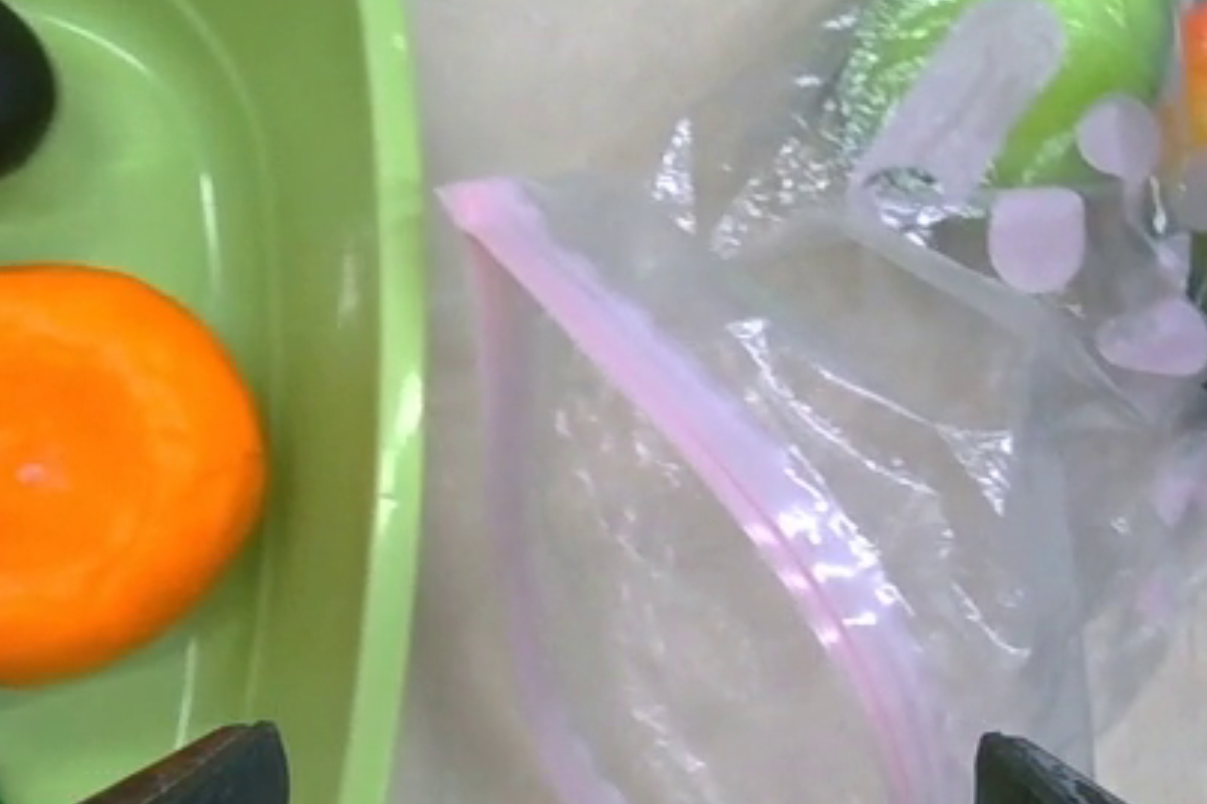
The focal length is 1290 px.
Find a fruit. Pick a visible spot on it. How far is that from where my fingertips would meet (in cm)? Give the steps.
Where the fingertips would meet: at (625, 754), depth ~ 14.8 cm
Fruit: at (7, 446), depth ~ 22.1 cm
Ahead = object depth - fingertip depth = 22.1 - 14.8 = 7.3 cm
Right of the fingertips ~ -11.0 cm
Down from the fingertips ~ -4.1 cm
Distance = sqrt(ahead**2 + right**2 + down**2) = sqrt(7.3**2 + (-11.0)**2 + (-4.1)**2) = 13.8 cm
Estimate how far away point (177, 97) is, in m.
0.283
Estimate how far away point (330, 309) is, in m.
0.251
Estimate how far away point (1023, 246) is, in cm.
29.4
